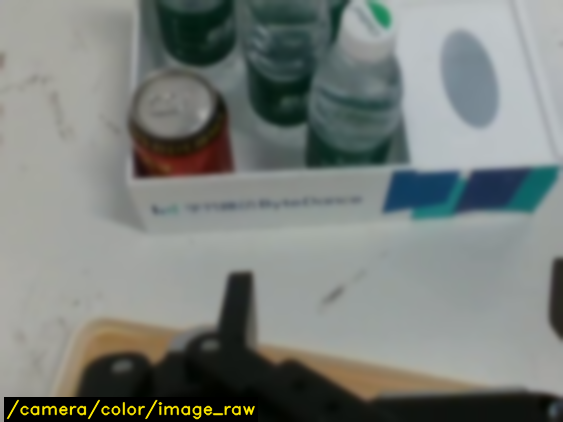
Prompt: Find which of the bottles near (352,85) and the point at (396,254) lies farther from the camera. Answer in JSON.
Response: {"value": "point at (396,254)"}

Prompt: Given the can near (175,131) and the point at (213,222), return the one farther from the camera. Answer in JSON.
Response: {"value": "point at (213,222)"}

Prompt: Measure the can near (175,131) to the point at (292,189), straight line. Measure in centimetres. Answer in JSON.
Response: {"value_cm": 9.2}

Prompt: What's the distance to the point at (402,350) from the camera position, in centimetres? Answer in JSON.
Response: {"value_cm": 47.1}

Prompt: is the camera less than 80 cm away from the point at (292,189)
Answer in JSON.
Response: {"value": true}

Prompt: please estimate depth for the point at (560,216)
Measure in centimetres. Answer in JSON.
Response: {"value_cm": 51.8}

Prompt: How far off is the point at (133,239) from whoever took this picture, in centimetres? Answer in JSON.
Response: {"value_cm": 50.7}

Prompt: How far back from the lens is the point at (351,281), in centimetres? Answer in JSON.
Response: {"value_cm": 49.3}

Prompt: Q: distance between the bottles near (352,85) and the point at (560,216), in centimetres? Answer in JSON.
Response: {"value_cm": 23.0}

